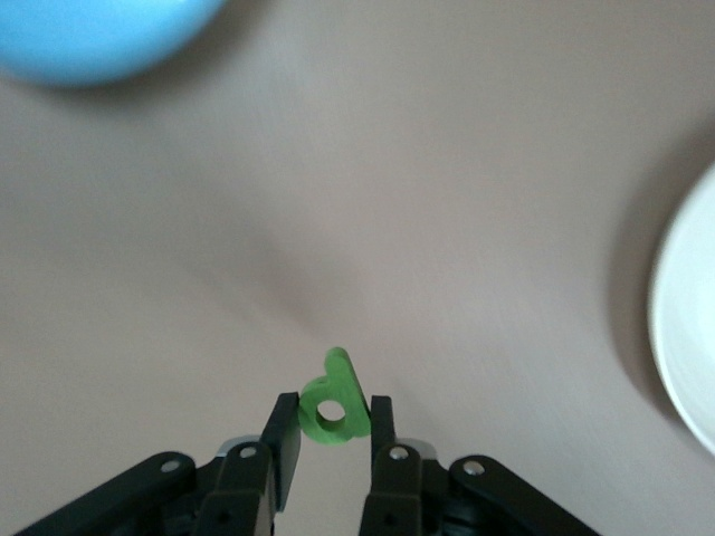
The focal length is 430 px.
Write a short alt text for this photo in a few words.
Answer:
Black gripper holding a small green piece over a pale surface
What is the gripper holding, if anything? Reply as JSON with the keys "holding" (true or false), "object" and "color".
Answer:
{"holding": true, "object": "small letter-shaped piece with a round hole", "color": "green"}
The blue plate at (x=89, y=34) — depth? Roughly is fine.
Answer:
22cm
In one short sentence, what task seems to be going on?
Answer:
The gripper seems to be moving a small item, perhaps to put it on one of the nearby dishes.
